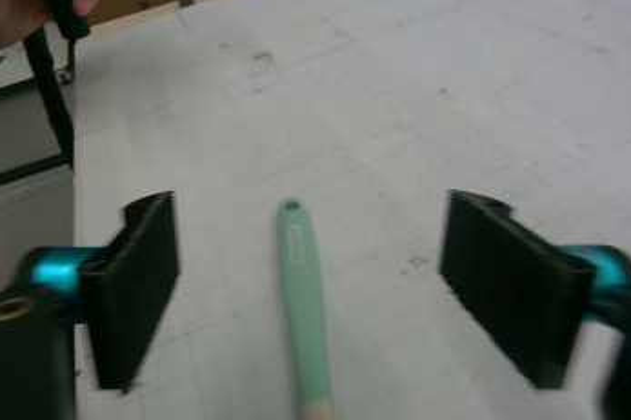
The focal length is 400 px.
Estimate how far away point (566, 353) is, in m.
0.068
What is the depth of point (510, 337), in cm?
7.8
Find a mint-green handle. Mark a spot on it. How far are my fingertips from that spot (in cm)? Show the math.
Where the fingertips would meet: at (299, 224), depth ≈ 11.2 cm
Mint-green handle: at (299, 262), depth ≈ 18.7 cm
Forward = object depth - fingertip depth = 18.7 - 11.2 = 7.5 cm
Right of the fingertips ≈ 0.6 cm
Down from the fingertips ≈ 2.2 cm
Distance = √(forward² + right² + down²) = √(7.5² + 0.6² + 2.2²) = 7.8 cm
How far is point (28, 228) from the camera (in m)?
1.289
